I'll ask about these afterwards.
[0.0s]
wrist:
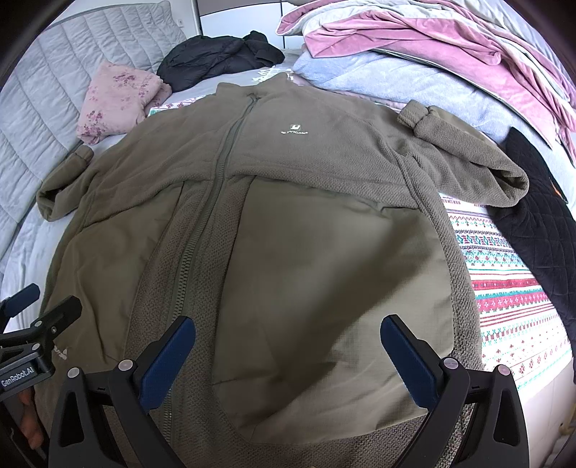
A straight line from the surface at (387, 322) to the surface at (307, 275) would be 10.0 cm long.
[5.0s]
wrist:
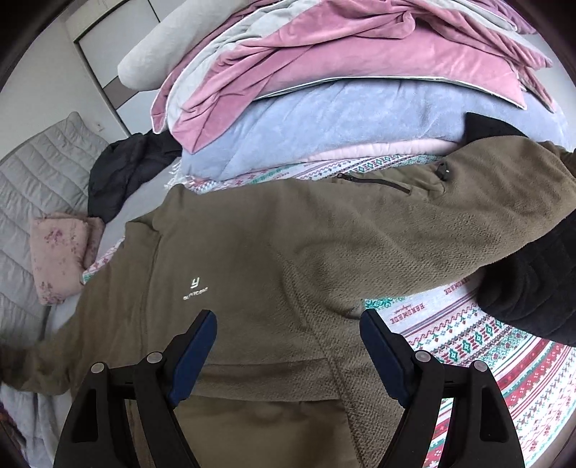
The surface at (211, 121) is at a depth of 31.6 cm.
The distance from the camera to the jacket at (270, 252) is 27.5 cm.
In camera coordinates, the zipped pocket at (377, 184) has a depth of 28.0 cm.
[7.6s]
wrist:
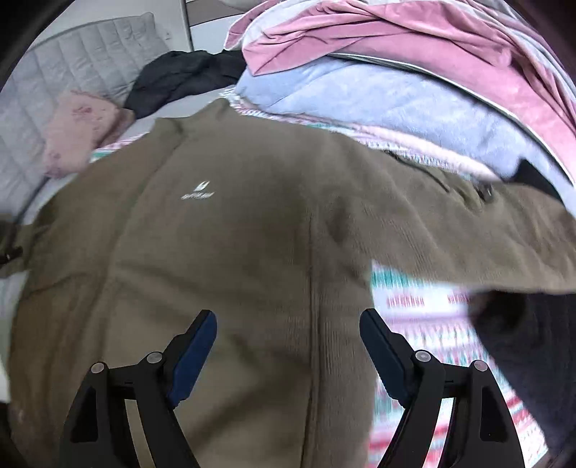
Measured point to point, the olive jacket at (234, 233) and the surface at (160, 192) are 15.1 cm apart.
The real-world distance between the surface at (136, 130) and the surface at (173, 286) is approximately 61.4 cm.
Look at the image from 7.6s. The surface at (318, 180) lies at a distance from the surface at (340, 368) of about 19.3 cm.
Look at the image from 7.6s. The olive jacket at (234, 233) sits 21.3 cm from the camera.
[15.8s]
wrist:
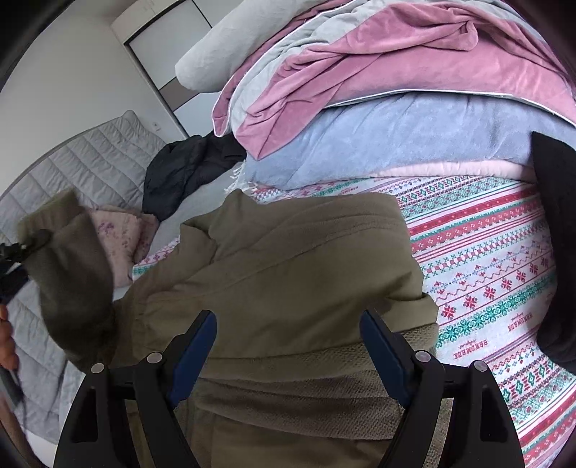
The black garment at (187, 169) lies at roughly 70.0 cm from the camera.
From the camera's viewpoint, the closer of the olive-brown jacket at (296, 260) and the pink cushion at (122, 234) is the olive-brown jacket.
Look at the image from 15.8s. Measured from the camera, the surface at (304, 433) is 16.0 cm away.
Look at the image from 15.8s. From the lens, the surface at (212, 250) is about 37.0 cm away.
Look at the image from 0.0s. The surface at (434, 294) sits 15.9 cm from the camera.
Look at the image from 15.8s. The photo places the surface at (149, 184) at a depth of 74.2 cm.
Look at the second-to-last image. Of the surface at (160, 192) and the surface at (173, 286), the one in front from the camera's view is the surface at (173, 286).
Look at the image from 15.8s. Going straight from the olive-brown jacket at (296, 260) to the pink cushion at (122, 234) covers 60.2 cm.
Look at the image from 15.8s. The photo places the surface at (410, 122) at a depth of 26.8 cm.
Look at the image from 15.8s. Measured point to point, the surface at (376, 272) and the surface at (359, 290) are 2.4 cm apart.
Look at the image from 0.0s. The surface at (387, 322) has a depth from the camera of 9.7 cm.
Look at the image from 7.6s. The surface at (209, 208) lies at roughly 23.7 cm from the camera.
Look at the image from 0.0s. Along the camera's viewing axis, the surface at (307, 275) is 19.1 cm out.
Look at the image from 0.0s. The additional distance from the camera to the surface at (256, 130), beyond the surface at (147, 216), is 8.4 cm.
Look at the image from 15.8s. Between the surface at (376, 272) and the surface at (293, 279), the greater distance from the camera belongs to the surface at (293, 279).
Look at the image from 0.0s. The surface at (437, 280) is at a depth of 16.3 cm.
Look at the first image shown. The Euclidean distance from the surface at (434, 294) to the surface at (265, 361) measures 15.1 cm.
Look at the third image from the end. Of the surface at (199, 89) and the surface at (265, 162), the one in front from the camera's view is the surface at (199, 89).
